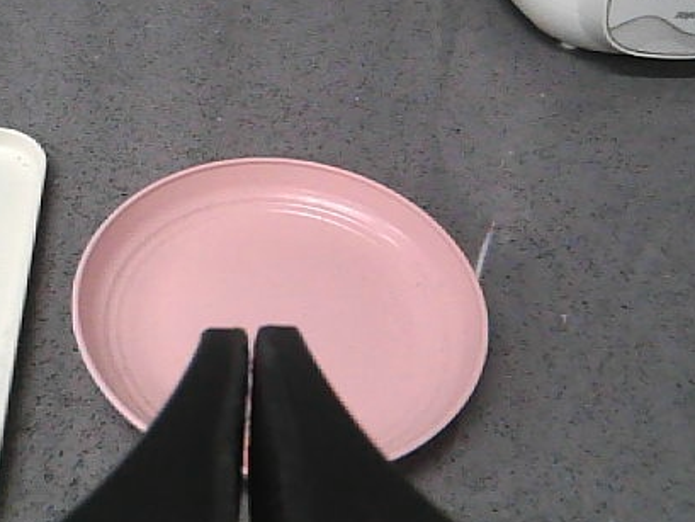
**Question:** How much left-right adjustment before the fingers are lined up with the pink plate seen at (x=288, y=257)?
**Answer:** right 2.2 cm

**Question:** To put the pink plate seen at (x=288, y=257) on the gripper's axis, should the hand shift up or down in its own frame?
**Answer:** down

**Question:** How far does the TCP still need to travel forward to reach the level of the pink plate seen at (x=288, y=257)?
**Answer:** around 30.5 cm

